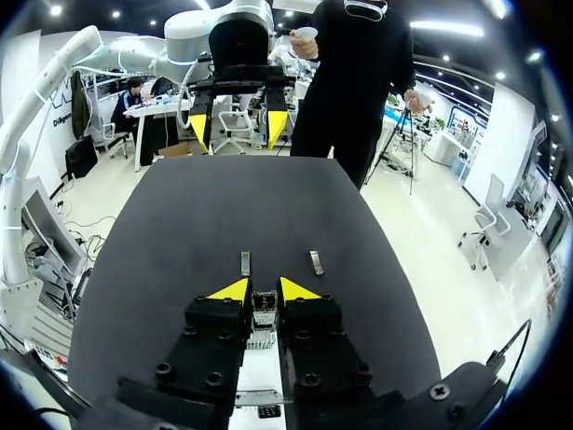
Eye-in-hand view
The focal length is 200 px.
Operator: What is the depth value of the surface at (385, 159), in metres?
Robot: Approximately 2.769 m
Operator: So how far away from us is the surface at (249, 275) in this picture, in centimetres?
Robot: Approximately 32.6 cm
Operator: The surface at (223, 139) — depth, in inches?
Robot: Approximately 89.9 in
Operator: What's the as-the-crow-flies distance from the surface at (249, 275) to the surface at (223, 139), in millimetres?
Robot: Approximately 2346 mm
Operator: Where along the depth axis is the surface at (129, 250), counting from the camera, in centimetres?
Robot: Approximately 31.5 cm
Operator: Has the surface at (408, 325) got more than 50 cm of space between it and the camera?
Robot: No
